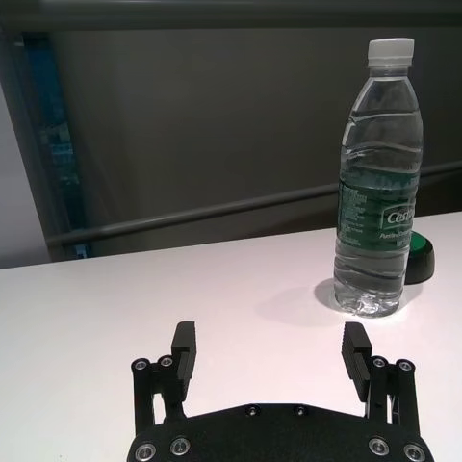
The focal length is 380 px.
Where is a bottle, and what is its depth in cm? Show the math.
Pixel: (382, 137)
Edges: (371, 316), (388, 38)
Apparent span = sqrt((388 - 371)^2 + (316 - 38)^2) = 279 px
Physical span ≈ 21.5 cm
Distance = focal length * physical span / apparent span = 380 * 21.5 / 279 = 29.3 cm
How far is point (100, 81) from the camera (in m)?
0.77
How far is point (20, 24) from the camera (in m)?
0.52
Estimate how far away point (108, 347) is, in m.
0.32
